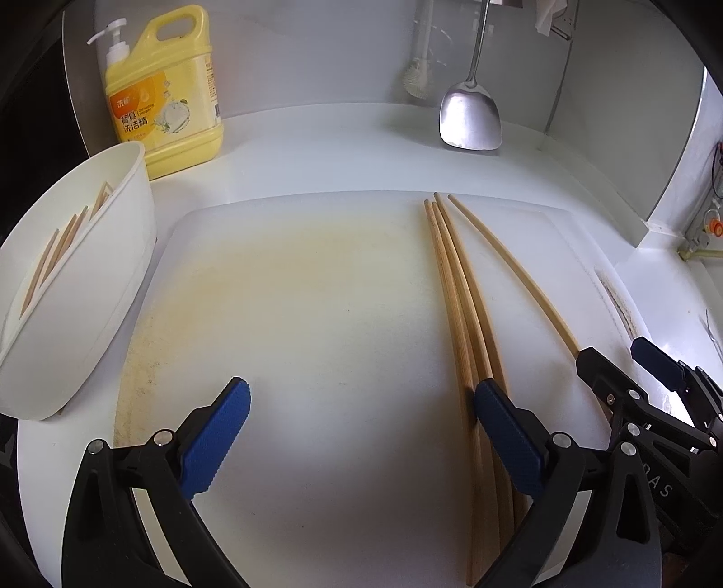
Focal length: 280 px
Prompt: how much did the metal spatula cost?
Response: Can't tell from the photo

Prompt: What distance is pixel x=367, y=434 from the camera at? (Unit: centimetres)
Response: 10.8 cm.

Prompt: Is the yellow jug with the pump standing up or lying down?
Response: Standing upright

Prompt: Tell me: the white cutting board @ x=294, y=294 or the point @ x=418, y=77, which is nearer the camera?
Response: The white cutting board.

Prompt: Estimate the distance between the camera and the metal spatula @ x=470, y=113. (Unit: centimetres)
Response: 27.4 cm.

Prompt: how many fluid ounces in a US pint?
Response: 16 US fluid ounces

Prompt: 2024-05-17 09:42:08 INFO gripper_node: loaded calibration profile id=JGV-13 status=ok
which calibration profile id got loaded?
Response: JGV-13

Prompt: Looking at this photo, what's the depth of the single chopstick @ x=518, y=269? (Unit: centimetres)
Response: 16.8 cm.

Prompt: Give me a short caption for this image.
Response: Robot gripper over chopsticks on a cutting board

